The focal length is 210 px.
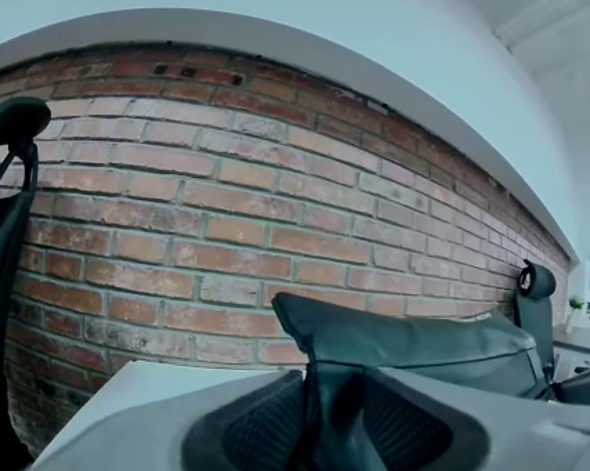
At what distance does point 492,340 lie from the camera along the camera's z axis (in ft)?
0.36

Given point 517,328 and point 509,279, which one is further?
point 509,279

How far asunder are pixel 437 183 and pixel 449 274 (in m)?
0.29

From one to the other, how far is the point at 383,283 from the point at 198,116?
0.56m

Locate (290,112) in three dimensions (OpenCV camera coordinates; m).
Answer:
(-0.017, -0.285, 0.465)

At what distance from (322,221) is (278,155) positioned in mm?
170

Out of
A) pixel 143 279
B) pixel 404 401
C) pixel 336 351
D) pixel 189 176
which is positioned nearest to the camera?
pixel 404 401

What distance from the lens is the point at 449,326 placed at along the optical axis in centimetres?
12.1

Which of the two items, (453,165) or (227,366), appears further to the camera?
(453,165)

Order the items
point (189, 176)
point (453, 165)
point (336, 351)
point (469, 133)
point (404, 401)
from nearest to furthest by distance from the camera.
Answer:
point (404, 401) < point (336, 351) < point (189, 176) < point (469, 133) < point (453, 165)

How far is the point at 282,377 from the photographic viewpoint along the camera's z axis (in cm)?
8.2

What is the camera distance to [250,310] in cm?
38.9

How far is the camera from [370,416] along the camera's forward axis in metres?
0.07

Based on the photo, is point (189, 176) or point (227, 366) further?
point (189, 176)

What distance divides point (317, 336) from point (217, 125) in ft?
1.53

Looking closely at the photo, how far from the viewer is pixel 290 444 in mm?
69

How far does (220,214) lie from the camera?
15.88 inches

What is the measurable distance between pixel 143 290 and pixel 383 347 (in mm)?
422

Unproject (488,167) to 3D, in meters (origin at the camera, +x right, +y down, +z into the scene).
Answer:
(0.671, -0.279, 0.553)

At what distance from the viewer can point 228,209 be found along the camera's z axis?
16.06 inches

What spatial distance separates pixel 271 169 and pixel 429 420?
0.45m

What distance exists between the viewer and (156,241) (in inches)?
14.59

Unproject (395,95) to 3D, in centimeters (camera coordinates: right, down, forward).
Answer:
(23.3, -36.1, 44.7)
